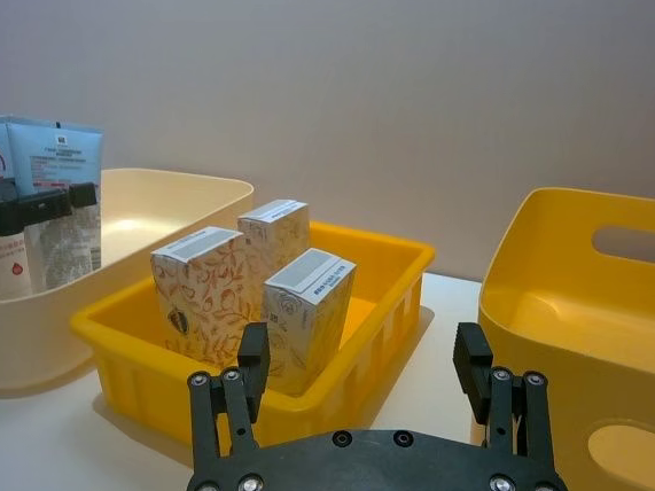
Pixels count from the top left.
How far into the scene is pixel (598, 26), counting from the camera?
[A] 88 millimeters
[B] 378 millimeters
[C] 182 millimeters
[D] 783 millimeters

B

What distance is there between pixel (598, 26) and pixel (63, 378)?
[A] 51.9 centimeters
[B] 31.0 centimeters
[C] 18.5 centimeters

A

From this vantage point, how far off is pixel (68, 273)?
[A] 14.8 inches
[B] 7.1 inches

A

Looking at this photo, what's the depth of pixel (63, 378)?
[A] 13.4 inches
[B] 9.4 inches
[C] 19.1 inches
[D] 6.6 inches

A

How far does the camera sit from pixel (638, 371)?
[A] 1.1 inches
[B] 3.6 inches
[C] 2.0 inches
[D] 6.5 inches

D

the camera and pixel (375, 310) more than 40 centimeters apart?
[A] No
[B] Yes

A

